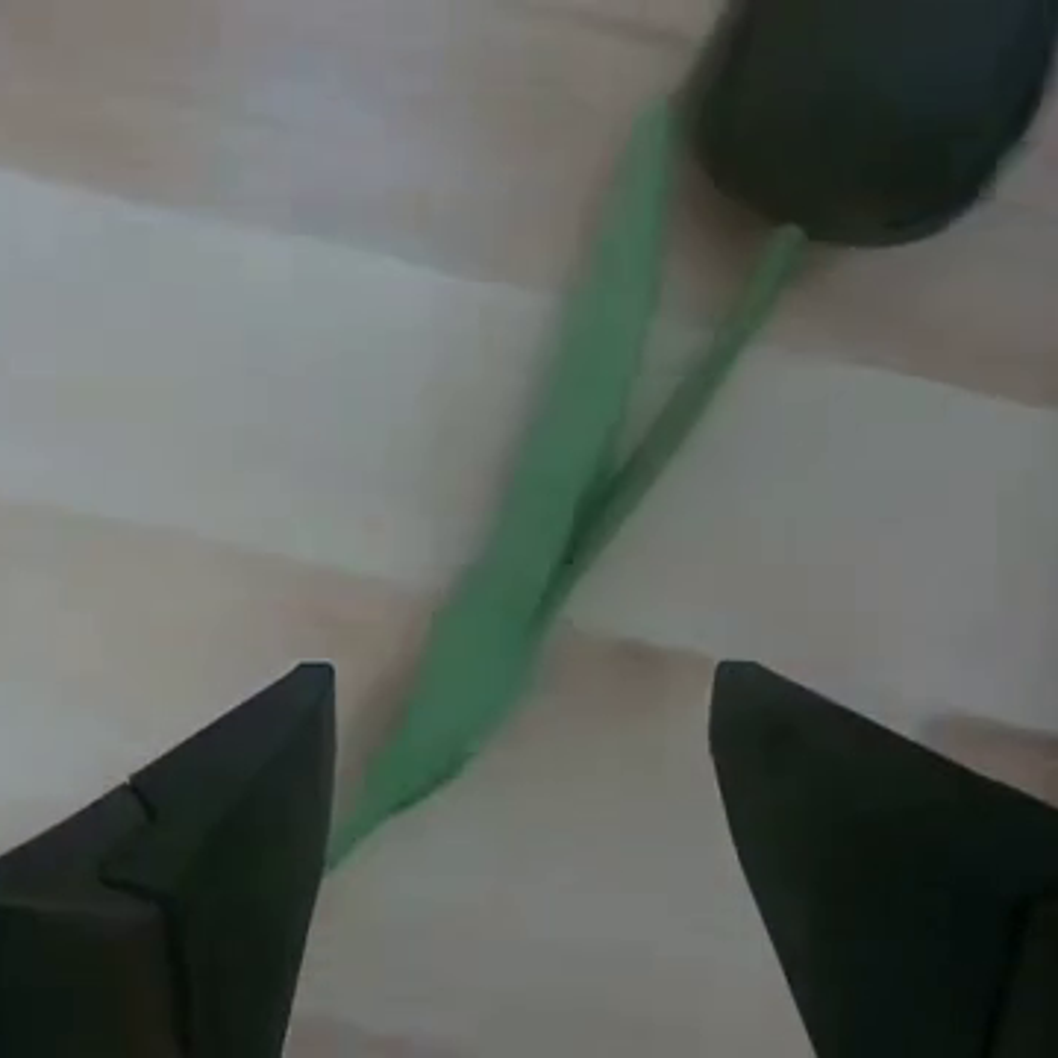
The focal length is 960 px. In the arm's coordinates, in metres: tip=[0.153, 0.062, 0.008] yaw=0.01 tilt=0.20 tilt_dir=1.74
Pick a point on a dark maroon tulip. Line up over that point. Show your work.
Dark maroon tulip: at (874, 107)
Going straight down, the gripper lands at: (516, 636)
Error right in the image ≈ 0.039 m
Error up in the image ≈ 0.066 m
Image right, in the arm's axes = (cos(yaw), sin(yaw)) = (cos(0.01), sin(0.01)) = (1.000, 0.010)
Image up, in the arm's axes = (-sin(yaw), cos(yaw)) = (-0.010, 1.000)
Move = error right × image right + error up × image up = 0.039 × (1.000, 0.010) + 0.066 × (-0.010, 1.000) = (0.038, 0.066) m
New position = tip + move = (0.153, 0.062) + (0.038, 0.066) = (0.191, 0.128) m
Length of the move = √(0.038² + 0.066²) = 0.076 m
Lined up to begin with (within 0.02 m)? 0.076 ≥ 0.02, so no
